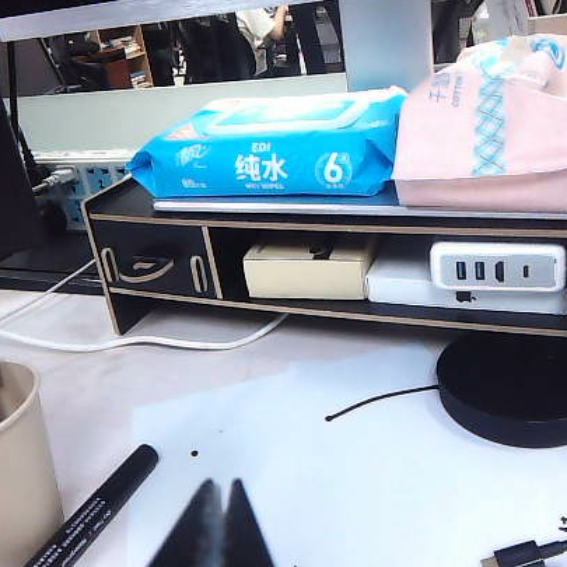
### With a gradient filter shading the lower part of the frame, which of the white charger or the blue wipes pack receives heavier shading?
the white charger

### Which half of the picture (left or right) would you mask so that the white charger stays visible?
left

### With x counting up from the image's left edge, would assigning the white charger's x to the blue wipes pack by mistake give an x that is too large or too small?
too large

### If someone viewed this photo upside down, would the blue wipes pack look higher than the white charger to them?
no

